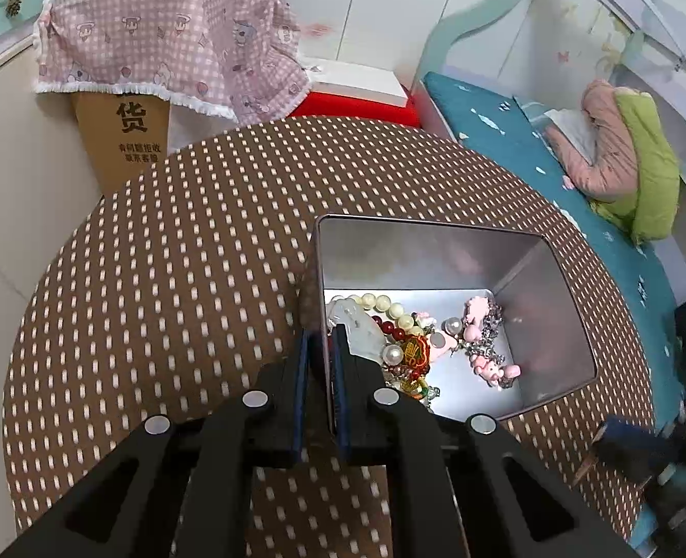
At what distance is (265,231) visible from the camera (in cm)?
20.5

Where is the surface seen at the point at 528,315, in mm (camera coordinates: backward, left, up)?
(-178, -120, -25)

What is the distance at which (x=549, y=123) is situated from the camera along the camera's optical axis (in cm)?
106.1

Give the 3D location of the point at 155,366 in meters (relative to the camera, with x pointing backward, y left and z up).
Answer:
(-0.144, 0.100, -0.049)

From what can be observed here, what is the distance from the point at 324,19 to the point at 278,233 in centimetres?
131.4

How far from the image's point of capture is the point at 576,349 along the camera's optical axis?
138 millimetres

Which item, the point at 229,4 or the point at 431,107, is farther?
the point at 431,107

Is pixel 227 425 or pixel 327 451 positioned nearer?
pixel 227 425

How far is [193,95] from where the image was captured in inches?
21.85

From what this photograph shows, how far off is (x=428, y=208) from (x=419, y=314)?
0.348ft

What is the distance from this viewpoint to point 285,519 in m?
0.12

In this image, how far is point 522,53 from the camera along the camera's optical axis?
3.469 ft

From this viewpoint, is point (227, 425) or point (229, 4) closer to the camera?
point (227, 425)

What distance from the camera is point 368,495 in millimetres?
133

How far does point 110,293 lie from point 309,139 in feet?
0.70

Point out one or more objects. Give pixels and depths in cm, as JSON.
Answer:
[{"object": "metal tin", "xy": [556, 298], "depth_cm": 15.6}, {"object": "dotted table", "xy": [175, 287], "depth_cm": 17.0}]

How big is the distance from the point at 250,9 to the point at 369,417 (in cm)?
109.2

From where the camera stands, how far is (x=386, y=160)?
10.94 inches
